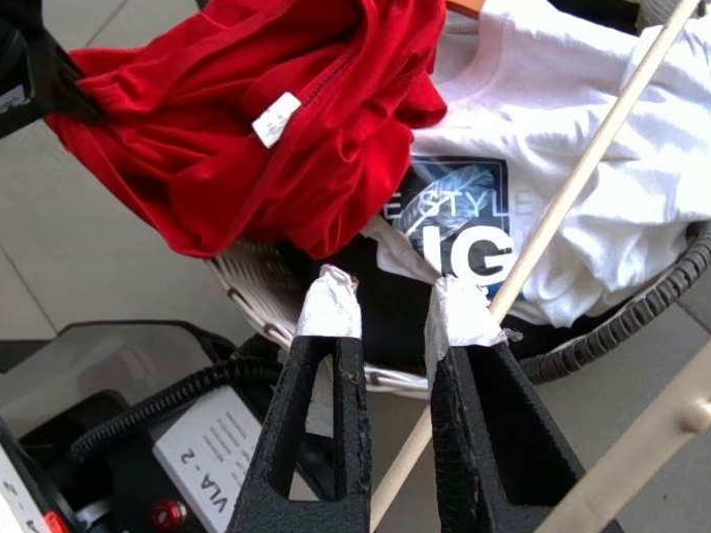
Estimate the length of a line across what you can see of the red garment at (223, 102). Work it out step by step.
Actual size ~ 21.8 cm
Edge pixels: (98, 102), (442, 102)
Size in the image = 442 - 98 = 344 px
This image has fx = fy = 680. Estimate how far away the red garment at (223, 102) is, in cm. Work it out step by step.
Depth = focal length * actual size / size in the image = 680 * 21.8 / 344 = 43.1 cm
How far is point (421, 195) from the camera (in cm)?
43.0
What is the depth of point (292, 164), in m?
0.392
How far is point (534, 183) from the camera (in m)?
0.419
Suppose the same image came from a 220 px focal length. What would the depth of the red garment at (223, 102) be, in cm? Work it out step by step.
Depth = focal length * actual size / size in the image = 220 * 21.8 / 344 = 13.9 cm
